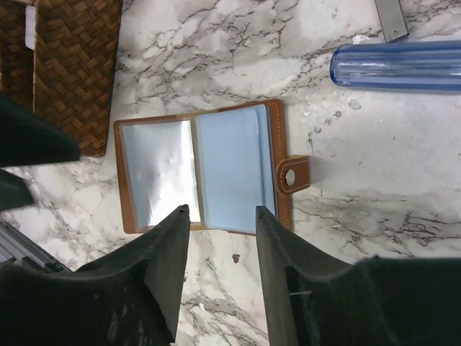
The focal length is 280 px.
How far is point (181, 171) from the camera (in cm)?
27.2
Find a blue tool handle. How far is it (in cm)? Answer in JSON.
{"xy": [396, 65], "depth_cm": 14.3}
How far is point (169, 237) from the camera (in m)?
0.101
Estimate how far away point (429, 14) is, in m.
0.147
